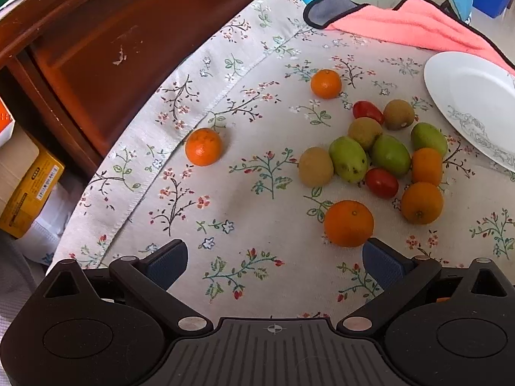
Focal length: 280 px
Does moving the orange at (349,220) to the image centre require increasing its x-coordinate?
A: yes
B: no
B
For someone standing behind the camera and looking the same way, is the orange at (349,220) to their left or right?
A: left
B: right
B
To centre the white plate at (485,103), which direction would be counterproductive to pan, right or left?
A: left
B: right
A
